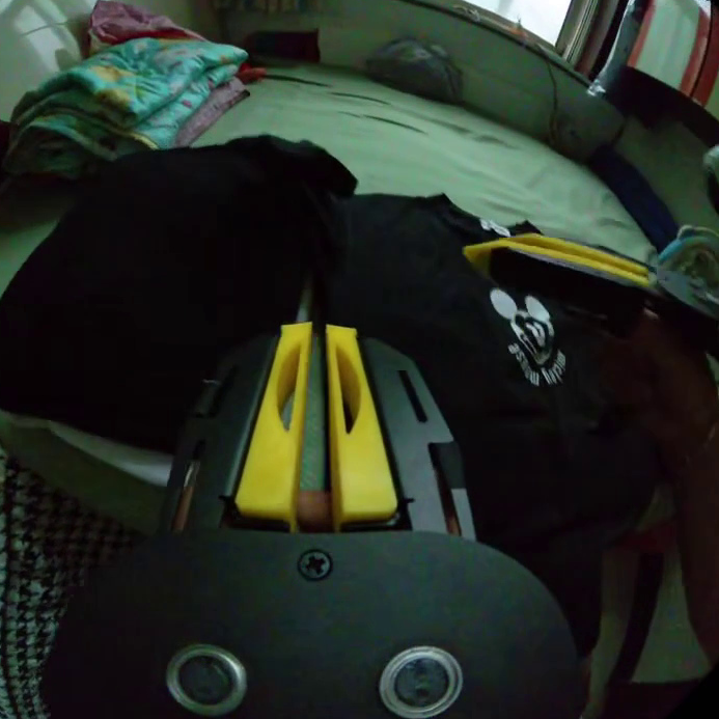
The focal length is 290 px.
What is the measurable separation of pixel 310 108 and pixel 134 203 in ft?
2.219

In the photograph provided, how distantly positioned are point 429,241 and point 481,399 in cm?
23.5

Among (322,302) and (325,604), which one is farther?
(322,302)

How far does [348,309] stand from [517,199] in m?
0.559

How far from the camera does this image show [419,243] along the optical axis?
0.393m

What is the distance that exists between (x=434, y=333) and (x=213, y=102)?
72.5 centimetres

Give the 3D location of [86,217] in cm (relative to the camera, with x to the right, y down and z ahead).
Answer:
(-25.4, -13.4, 17.4)

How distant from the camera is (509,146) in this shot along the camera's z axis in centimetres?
82.4

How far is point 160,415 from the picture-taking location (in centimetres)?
19.5

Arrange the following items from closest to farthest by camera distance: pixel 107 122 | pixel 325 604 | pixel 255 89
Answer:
1. pixel 325 604
2. pixel 107 122
3. pixel 255 89

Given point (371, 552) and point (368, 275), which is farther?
point (368, 275)

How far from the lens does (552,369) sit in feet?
1.222

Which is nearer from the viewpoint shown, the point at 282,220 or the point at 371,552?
the point at 371,552

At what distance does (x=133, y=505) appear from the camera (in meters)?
0.208

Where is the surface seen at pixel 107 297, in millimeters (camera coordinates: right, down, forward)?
(-204, -50, 175)

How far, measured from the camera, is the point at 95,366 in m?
0.170

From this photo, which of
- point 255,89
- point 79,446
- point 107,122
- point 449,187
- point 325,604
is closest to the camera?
point 325,604

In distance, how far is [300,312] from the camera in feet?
0.942

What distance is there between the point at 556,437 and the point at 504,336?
0.147m

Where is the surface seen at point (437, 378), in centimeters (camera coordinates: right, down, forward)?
(8.5, 2.0, 31.3)

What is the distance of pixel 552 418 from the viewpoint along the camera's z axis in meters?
0.333

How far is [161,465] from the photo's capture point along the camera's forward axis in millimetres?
199

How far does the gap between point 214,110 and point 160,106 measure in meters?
0.243
